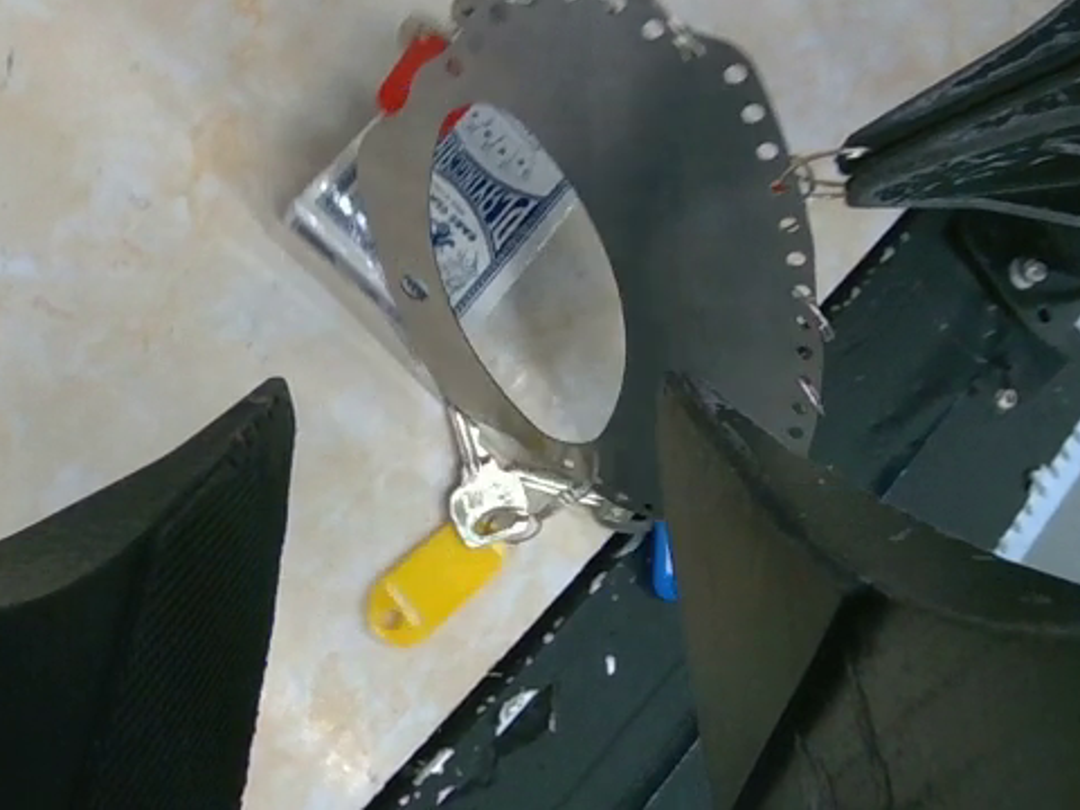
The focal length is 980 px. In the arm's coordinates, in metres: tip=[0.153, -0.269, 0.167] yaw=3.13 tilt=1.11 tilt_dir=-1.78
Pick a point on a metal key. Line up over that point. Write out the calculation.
Metal key: at (489, 505)
Where the gripper would land: (295, 430)
Error right in the picture: about 0.062 m
Error up in the picture: about -0.022 m
Picture right, in the arm's axes = (cos(yaw), sin(yaw)) = (cos(3.13), sin(3.13)) = (-1.000, 0.012)
Picture up, in the arm's axes = (-sin(yaw), cos(yaw)) = (-0.012, -1.000)
Move = error right * picture right + error up * picture up = 0.062 * (-1.000, 0.012) + (-0.022) * (-0.012, -1.000) = (-0.062, 0.023) m
Goal = tip + move = (0.153, -0.269) + (-0.062, 0.023) = (0.091, -0.246) m
Distance to move = sqrt((-0.062)^2 + 0.023^2) = 0.066 m
Lined up to begin with (within 0.02 m)? 0.066 >= 0.02, so no
